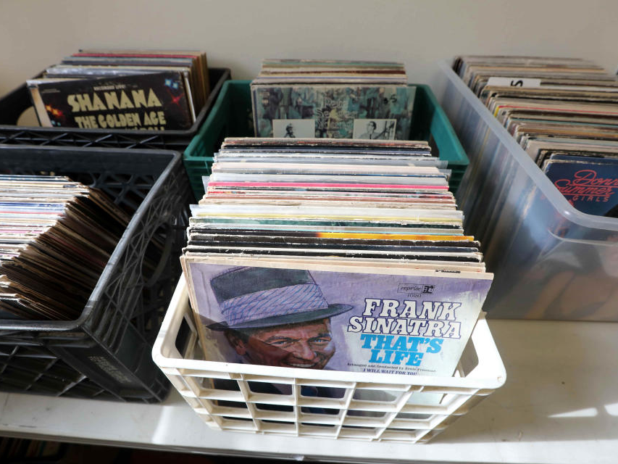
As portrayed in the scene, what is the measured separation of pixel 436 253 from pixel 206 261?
272 mm

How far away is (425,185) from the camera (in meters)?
0.54

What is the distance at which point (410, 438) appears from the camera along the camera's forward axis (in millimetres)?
595

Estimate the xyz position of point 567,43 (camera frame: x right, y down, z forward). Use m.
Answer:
(0.59, -0.43, 0.86)

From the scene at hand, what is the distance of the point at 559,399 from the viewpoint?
655mm

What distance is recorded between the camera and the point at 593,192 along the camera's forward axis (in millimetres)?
624

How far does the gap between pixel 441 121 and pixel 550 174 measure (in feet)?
0.77

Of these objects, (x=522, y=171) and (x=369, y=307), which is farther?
(x=522, y=171)

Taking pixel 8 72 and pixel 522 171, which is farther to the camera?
pixel 8 72

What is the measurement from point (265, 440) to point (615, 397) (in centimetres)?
61

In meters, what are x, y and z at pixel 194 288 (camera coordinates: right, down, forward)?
(-0.15, 0.07, 0.48)

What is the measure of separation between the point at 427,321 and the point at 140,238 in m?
0.42

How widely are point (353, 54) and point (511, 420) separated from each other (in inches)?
31.9

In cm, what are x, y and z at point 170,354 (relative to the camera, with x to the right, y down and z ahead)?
(-17, 15, 47)

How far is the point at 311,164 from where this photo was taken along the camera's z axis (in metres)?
0.58

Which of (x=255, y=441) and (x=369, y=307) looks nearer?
(x=369, y=307)

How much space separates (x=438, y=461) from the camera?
0.60 meters

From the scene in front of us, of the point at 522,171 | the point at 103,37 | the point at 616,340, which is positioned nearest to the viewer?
the point at 522,171

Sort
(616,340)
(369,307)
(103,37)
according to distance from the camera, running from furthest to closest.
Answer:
1. (103,37)
2. (616,340)
3. (369,307)

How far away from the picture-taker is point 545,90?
75 cm

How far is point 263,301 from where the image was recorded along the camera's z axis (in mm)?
487

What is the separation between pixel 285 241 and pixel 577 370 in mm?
617

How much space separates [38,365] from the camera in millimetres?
547
